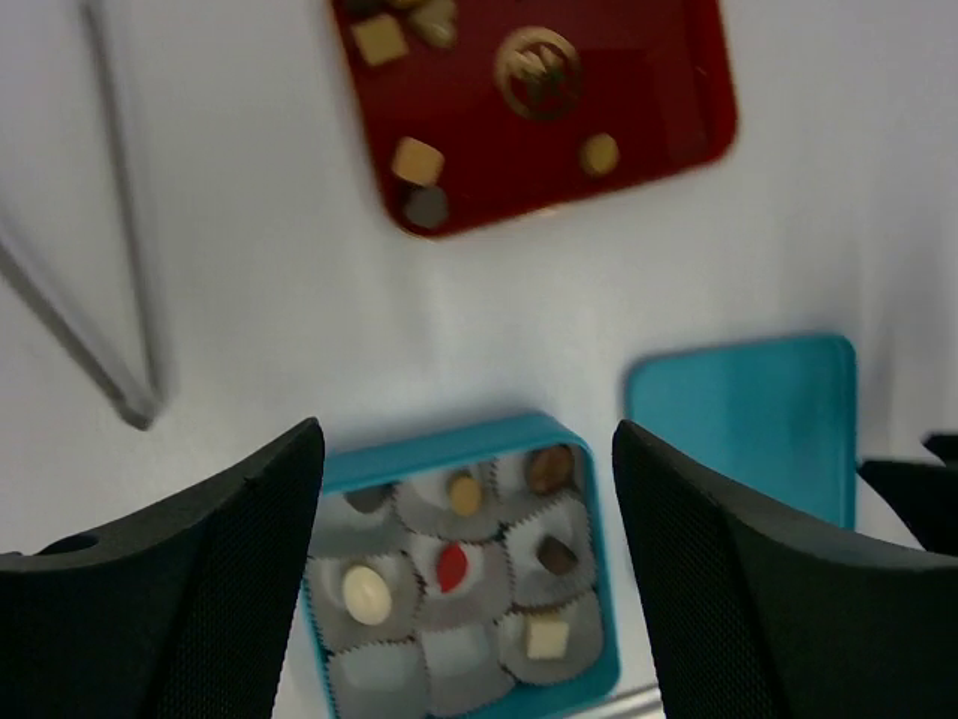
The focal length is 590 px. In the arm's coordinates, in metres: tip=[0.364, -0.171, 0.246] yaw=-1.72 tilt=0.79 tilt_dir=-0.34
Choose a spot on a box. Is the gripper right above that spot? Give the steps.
Box: at (451, 439)
Going straight down, the gripper lands at: (399, 354)
Error right in the image ≈ 0.030 m
Error up in the image ≈ -0.052 m
Image right, in the arm's axes = (cos(yaw), sin(yaw)) = (cos(-1.72), sin(-1.72)) = (-0.149, -0.989)
Image up, in the arm's axes = (-sin(yaw), cos(yaw)) = (0.989, -0.149)
Move = error right × image right + error up × image up = 0.030 × (-0.149, -0.989) + (-0.052) × (0.989, -0.149) = (-0.056, -0.022) m
Goal = tip + move = (0.364, -0.171) + (-0.056, -0.022) = (0.308, -0.193) m
Distance to move = √((-0.056)² + (-0.022)²) = 0.060 m
Lined up (within 0.02 m)? 0.060 ≥ 0.02, so no
